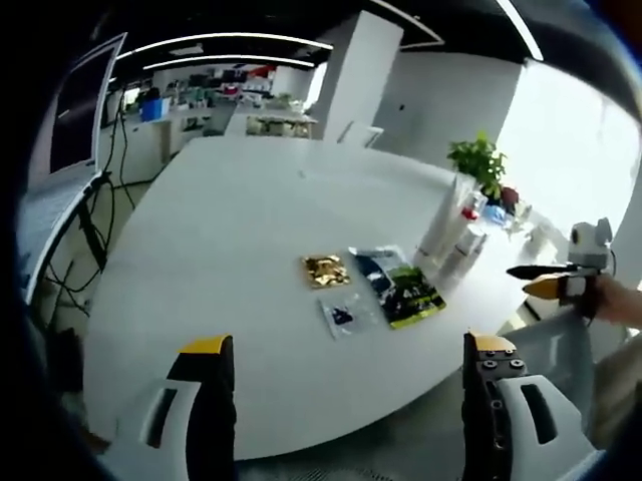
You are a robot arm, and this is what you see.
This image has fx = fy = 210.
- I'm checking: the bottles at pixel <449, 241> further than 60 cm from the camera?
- No.
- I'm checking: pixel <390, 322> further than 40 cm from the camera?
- No.
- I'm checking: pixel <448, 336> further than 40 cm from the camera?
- No.
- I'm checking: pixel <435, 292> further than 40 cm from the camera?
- No.
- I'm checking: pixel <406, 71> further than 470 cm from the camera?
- No.
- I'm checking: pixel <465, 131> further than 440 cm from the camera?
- No.
